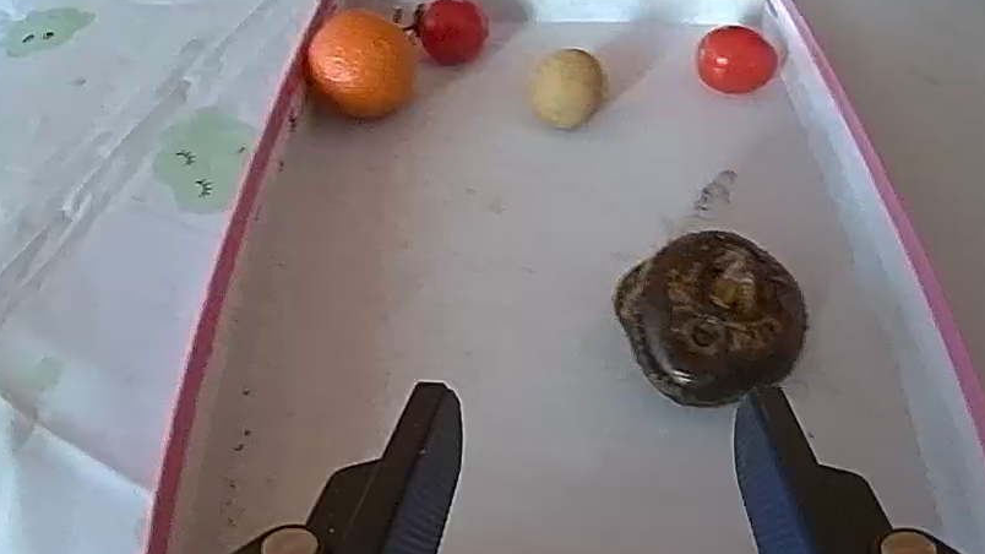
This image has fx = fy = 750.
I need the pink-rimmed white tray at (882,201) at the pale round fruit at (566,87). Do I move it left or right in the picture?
Left
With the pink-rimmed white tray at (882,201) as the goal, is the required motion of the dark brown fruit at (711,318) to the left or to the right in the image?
Right
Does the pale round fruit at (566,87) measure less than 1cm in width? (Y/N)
N
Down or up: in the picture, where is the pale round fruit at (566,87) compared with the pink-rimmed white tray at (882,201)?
Up
